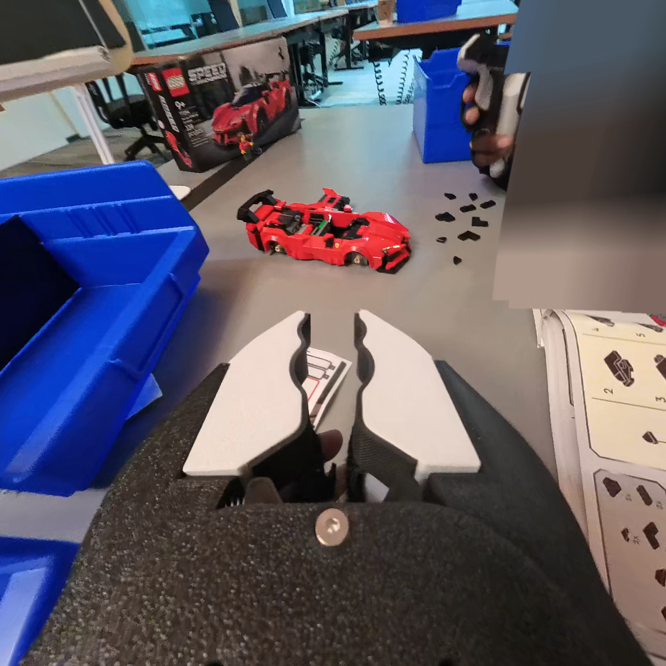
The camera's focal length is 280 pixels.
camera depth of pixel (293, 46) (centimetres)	324
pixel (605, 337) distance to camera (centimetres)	16
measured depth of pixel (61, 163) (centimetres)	306
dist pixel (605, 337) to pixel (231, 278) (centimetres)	30
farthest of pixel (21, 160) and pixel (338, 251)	pixel (21, 160)
